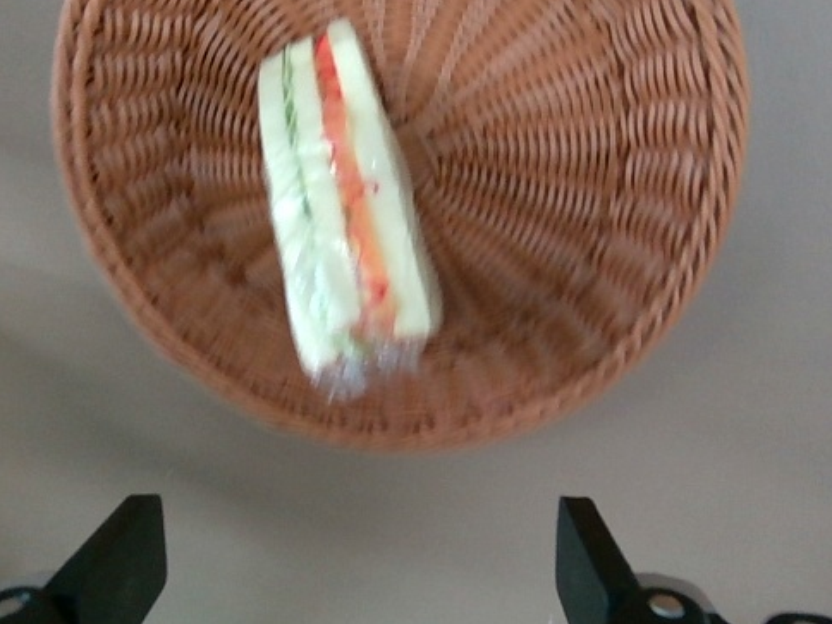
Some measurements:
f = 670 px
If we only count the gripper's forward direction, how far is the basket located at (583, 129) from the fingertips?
16.9 centimeters
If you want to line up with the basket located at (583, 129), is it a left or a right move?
right
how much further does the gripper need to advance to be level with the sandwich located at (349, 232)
9.3 centimeters
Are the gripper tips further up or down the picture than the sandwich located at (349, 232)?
down
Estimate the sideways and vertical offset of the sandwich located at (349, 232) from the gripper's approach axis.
1.1 centimeters left, 6.0 centimeters up
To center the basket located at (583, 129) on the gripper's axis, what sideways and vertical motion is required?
9.2 centimeters right, 10.3 centimeters up
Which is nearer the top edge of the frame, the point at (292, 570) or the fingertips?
the fingertips
